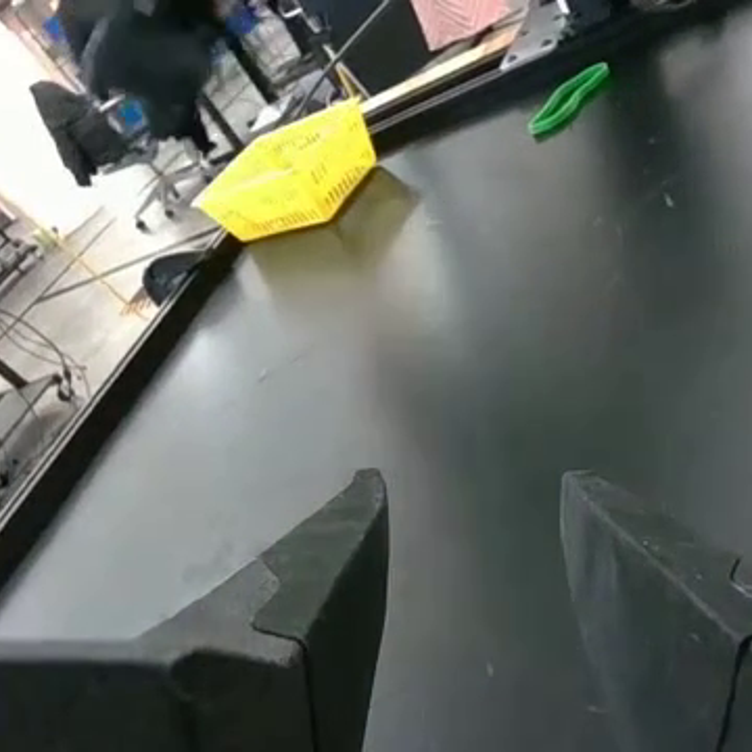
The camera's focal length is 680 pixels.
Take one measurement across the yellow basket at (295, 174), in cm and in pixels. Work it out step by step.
Actual size ≈ 16.5 cm
Opposite edges: (209, 214), (370, 146)
Apparent size = √((370 - 209)² + (214 - 146)²) = 175 px
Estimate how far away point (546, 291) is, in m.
0.349
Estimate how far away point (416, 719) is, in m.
0.219
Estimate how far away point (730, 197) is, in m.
0.326
